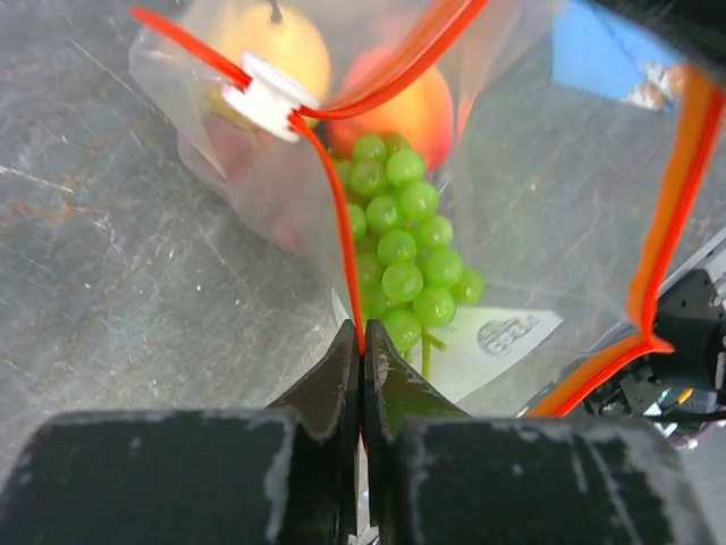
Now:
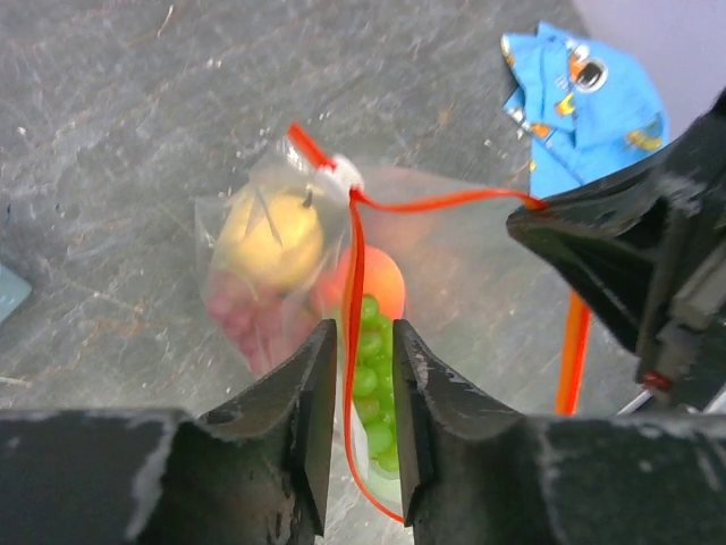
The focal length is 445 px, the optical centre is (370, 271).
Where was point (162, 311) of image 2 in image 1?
[100, 191]
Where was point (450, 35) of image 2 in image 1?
out of view
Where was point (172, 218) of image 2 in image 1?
[98, 65]
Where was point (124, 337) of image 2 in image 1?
[51, 226]
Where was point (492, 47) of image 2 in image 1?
out of view
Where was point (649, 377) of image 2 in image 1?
moved
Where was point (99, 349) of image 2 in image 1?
[18, 241]
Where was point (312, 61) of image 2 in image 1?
out of view
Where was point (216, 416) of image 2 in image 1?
on the gripper
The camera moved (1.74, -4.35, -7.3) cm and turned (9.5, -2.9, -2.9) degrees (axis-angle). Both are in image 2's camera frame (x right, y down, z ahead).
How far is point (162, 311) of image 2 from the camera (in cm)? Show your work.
Same point in image 1: (100, 191)
Lens distortion: small
Without the rotation = (100, 191) rotated by (-9.5, 2.9, 2.9) degrees = (137, 254)
Parallax in y = 254 − 311 = -57 px
Pixels from centre = 254 − 271 = -17 px
Depth = (focal length × move down − pixels from centre × move ahead) ÷ parallax = (445 × (-4.35) − (-17) × (-7.3)) ÷ (-57) = (-1935.75 − 124.1) ÷ (-57) = -2059.85 ÷ (-57) = 36.1 cm
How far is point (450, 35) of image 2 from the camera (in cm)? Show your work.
Same point in image 1: out of view, so can't triangulate
Depth by eye ≈ 49.6 cm
